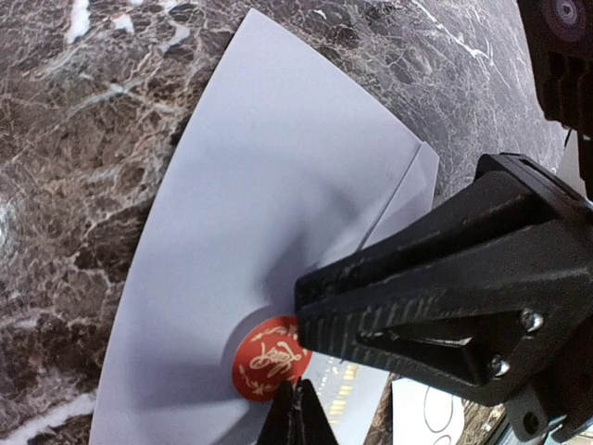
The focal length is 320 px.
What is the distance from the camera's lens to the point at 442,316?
67 millimetres

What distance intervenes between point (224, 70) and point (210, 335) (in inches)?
3.01

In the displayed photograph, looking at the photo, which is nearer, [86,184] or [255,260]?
[86,184]

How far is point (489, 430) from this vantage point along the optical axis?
211 mm

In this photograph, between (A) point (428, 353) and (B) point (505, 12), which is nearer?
(A) point (428, 353)

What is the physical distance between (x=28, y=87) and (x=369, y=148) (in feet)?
0.38

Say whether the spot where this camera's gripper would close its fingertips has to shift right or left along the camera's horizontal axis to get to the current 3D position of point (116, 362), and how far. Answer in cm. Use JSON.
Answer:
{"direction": "left", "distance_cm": 4.7}

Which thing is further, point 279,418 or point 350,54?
point 350,54

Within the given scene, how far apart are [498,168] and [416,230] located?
47mm

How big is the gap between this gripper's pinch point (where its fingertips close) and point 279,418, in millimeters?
25

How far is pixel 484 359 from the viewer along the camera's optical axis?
0.08 meters

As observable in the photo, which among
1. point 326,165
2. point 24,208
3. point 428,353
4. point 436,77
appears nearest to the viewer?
point 24,208

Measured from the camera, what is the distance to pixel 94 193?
6.8 centimetres

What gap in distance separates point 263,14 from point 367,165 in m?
0.07

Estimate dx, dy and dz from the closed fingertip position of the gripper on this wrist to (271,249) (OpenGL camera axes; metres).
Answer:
(-0.008, 0.046, -0.001)

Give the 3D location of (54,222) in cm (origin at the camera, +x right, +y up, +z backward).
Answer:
(-5.7, 0.0, -6.3)

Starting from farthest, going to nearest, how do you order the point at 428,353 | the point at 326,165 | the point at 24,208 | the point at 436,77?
the point at 436,77 → the point at 326,165 → the point at 428,353 → the point at 24,208

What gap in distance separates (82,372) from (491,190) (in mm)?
127

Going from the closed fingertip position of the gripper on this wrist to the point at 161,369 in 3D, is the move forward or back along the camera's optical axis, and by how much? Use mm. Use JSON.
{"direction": "back", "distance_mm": 18}

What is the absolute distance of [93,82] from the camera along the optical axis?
6.7cm

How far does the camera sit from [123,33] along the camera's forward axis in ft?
0.23

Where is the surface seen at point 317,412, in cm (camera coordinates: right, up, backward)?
(0.7, -4.8, -7.1)

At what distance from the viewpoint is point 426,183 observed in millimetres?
138

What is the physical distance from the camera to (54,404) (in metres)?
0.06

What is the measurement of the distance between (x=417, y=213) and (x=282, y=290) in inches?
2.91

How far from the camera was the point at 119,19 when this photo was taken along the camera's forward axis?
6.9 centimetres

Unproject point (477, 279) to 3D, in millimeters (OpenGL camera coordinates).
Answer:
(43, -13, -63)
